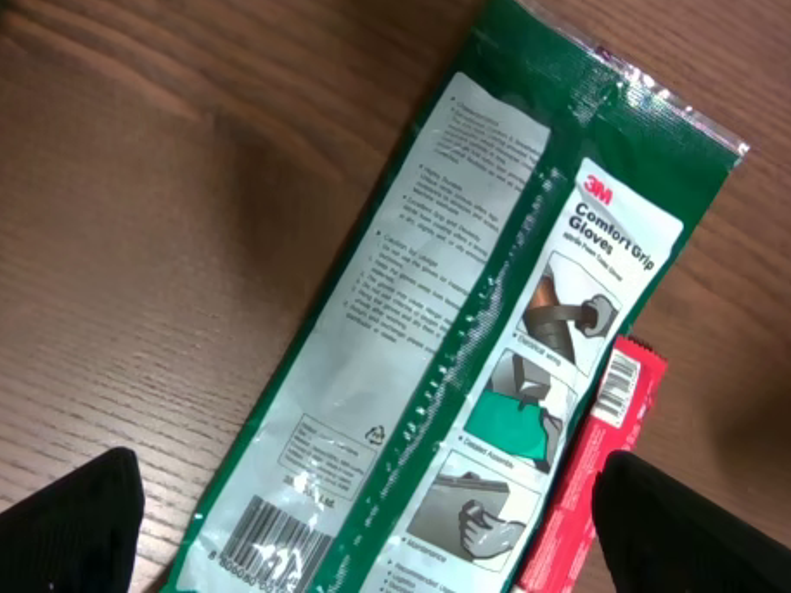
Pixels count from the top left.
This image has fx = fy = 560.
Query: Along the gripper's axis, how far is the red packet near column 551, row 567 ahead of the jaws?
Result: 0.098 m.
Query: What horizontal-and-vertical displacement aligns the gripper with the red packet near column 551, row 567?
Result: 0.084 m right; 0.152 m down.
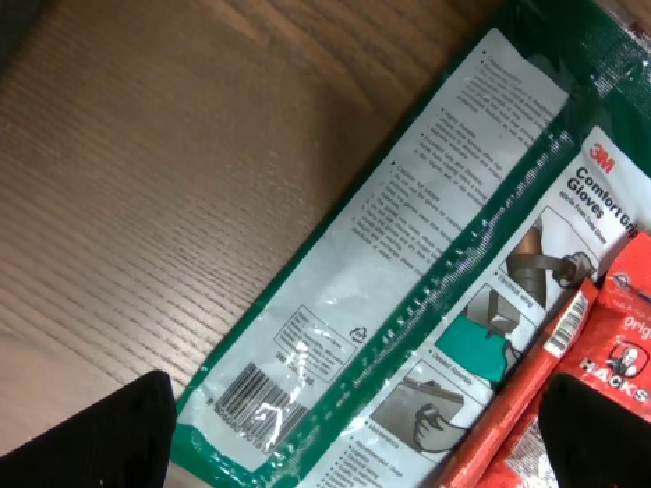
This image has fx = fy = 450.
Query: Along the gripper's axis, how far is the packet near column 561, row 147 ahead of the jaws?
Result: 0.142 m.
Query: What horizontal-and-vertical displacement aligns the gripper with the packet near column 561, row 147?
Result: 0.099 m right; 0.016 m up.
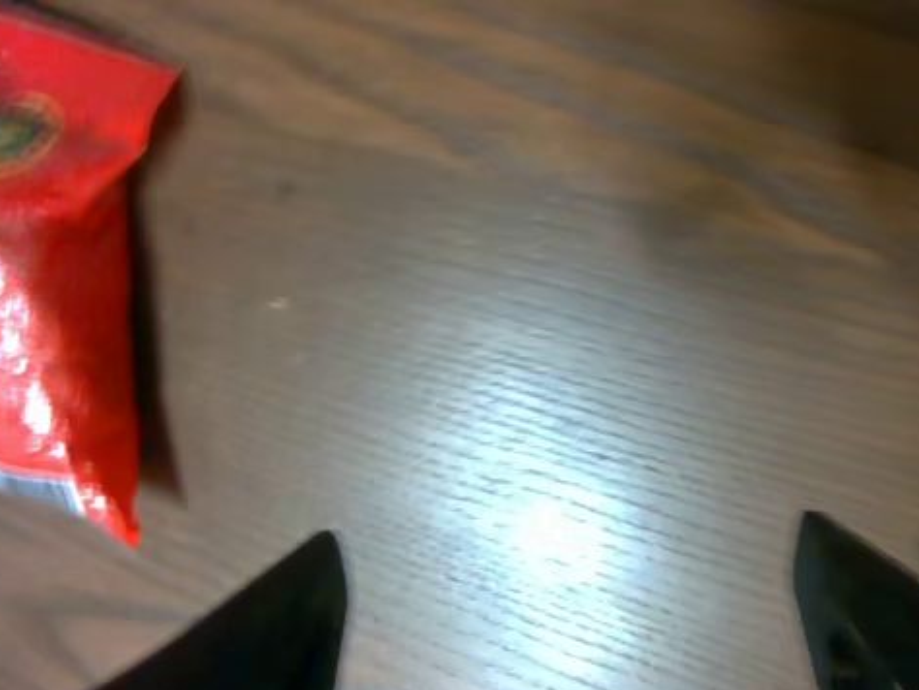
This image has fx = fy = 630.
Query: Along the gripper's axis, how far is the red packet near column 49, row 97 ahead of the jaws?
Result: 0.117 m.
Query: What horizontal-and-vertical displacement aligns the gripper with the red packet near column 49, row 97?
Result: 0.144 m left; 0.062 m up.
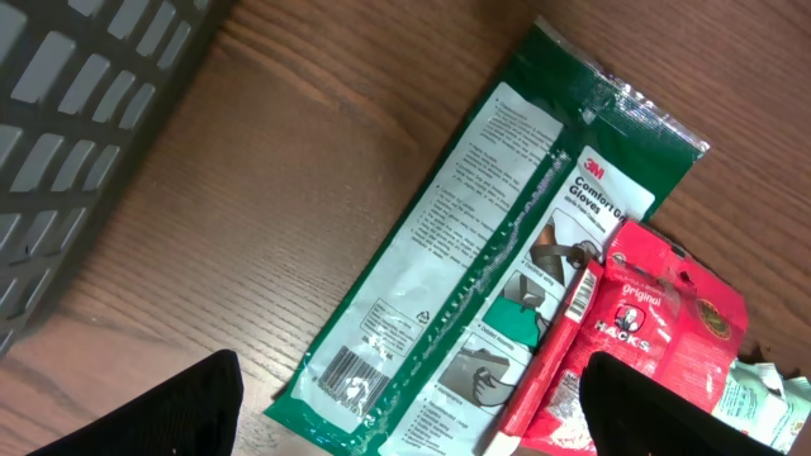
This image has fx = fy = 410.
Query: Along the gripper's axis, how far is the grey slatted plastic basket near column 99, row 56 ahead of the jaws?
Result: 0.102 m.
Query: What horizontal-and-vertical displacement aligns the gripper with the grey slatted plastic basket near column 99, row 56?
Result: 0.121 m left; 0.063 m up.
